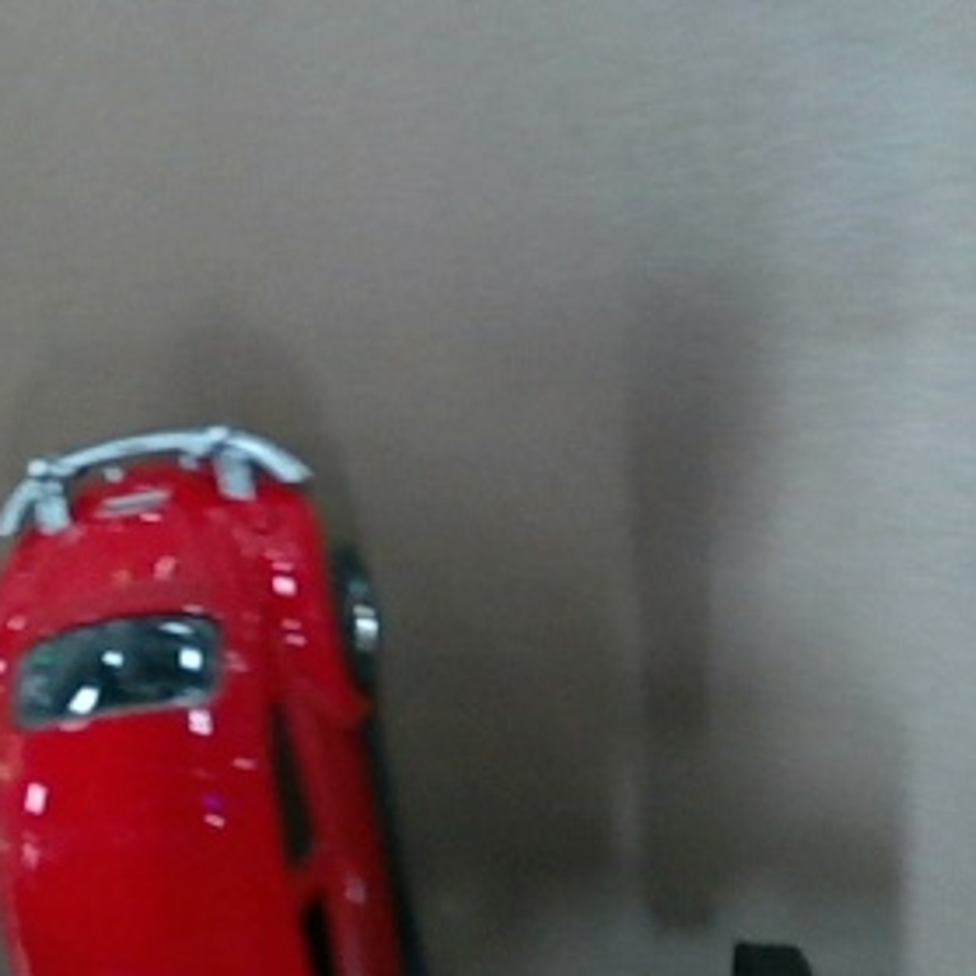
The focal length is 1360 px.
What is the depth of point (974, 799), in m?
0.167
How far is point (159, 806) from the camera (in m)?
0.134
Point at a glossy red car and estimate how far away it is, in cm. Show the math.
Pixel: (197, 879)
Edges: (2, 919), (392, 851)
Size in the image = √((392 − 2)² + (919 − 851)²) = 396 px
True size ≈ 4.2 cm
Depth = focal length × true size ÷ size in the image = 1360 × 4.2 ÷ 396 = 14.4 cm
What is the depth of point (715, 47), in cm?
16.1
